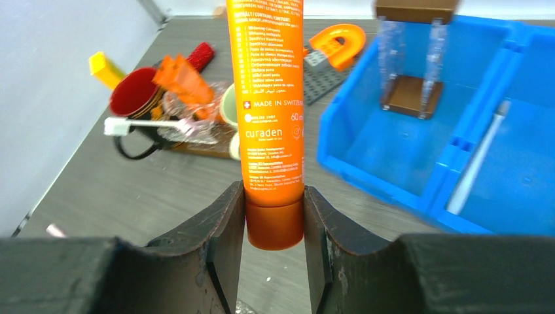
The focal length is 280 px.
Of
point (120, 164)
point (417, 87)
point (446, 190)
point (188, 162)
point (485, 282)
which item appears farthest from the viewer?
point (120, 164)

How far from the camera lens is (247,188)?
0.130m

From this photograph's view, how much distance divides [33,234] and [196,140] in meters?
0.467

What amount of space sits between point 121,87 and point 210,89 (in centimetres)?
17.5

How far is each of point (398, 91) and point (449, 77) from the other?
3.04 inches

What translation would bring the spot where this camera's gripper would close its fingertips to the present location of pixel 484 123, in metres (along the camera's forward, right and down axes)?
(0.134, 0.211, -0.052)

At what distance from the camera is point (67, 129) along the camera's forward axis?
73.0 cm

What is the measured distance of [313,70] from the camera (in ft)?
1.708

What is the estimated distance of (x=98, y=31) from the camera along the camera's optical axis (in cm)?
73.8

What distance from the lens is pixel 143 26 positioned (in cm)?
84.0

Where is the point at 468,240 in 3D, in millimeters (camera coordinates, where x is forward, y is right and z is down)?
(34, 23, 10)

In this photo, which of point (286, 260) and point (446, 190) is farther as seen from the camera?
point (286, 260)

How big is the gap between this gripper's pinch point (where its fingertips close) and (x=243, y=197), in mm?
22

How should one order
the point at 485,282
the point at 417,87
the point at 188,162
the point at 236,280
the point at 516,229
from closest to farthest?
1. the point at 485,282
2. the point at 236,280
3. the point at 516,229
4. the point at 417,87
5. the point at 188,162

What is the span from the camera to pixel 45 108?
2.219ft

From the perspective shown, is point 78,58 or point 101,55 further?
point 78,58

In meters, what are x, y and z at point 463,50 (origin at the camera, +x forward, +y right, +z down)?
(0.376, 0.247, -0.144)

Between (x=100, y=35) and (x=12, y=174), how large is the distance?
1.326 feet

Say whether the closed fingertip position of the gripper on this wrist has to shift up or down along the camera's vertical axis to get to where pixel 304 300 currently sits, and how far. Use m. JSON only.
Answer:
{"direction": "down", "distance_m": 0.171}

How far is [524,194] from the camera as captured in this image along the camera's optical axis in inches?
13.29

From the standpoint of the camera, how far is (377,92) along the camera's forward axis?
17.50 inches

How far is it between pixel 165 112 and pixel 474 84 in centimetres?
47.8

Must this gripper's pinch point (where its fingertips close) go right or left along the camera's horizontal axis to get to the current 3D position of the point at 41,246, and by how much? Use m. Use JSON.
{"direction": "left", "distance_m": 0.025}

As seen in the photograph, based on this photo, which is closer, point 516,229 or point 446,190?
point 446,190

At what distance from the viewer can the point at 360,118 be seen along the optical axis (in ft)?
1.430

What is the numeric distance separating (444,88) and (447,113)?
0.045 meters

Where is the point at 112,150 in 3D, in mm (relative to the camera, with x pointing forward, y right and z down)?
(637, -377, -16)
